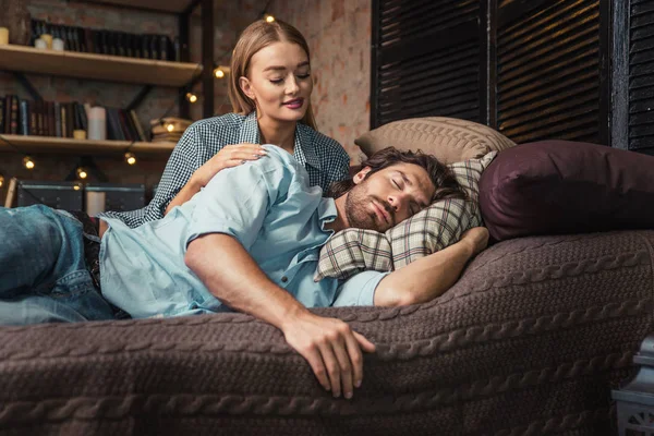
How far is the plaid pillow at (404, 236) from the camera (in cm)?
141.9
